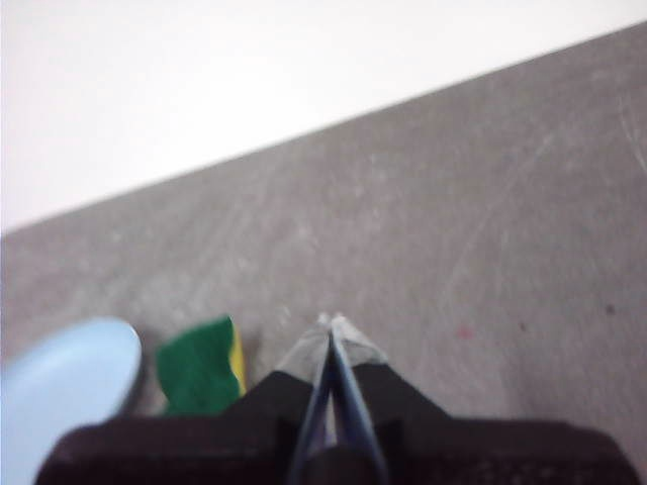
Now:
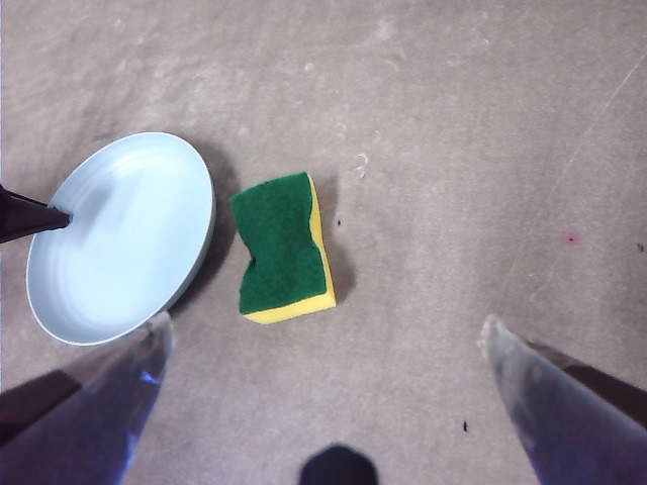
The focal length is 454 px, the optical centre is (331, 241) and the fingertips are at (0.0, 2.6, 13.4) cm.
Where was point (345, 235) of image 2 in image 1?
[264, 371]
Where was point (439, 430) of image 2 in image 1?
out of view
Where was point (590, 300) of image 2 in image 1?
[488, 376]
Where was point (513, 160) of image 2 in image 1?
[408, 290]
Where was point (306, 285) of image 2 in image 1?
[218, 403]
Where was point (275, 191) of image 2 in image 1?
[199, 335]
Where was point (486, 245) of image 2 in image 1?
[395, 353]
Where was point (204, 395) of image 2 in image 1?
out of view
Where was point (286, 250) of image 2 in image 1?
[203, 380]
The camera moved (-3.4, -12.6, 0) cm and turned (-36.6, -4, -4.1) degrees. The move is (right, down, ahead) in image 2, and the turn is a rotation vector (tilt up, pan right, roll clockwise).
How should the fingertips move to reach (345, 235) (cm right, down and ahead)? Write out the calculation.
In image 1: (264, 371)
Lens distortion: small
Corrected for the turn = (264, 371) rotated by (36.6, 4, 4.1) degrees = (297, 66)
Parallax in y = 66 - 235 = -169 px
Pixels from centre = 66 - 241 = -175 px
Depth = (focal length * move down - pixels from centre * move ahead) / parallax = (454 * (-12.6) - (-175) * 0) / (-169) = (-5720.4 - 0) / (-169) = -5720.4 / (-169) = 33.8 cm
Right of the camera = (x - centre x) * depth / focal length = (345 - 331) * 33.8 / 454 = 1.0 cm
Down from the camera = (y - centre y) * depth / focal length = (235 - 241) * 33.8 / 454 = -0.4 cm
From the fingertips = (right, down, depth) - fingertips = (1.0, -0.4, 33.8) - (0.0, 2.6, 13.4) = (1.0, -3.0, 20.4) cm
Between the fingers? no
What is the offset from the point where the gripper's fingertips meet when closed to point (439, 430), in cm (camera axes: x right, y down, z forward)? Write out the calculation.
In image 1: out of view, so can't triangulate
Depth by eye: about 27.5 cm
Right of the camera = (x - centre x) * depth / focal length = (439 - 331) * 27.5 / 454 = 6.5 cm
Down from the camera = (y - centre y) * depth / focal length = (430 - 241) * 27.5 / 454 = 11.4 cm
From the fingertips = (right, down, depth) - fingertips = (6.5, 11.4, 27.5) - (0.0, 2.6, 13.4) = (6.5, 8.8, 14.1) cm
Between the fingers? no
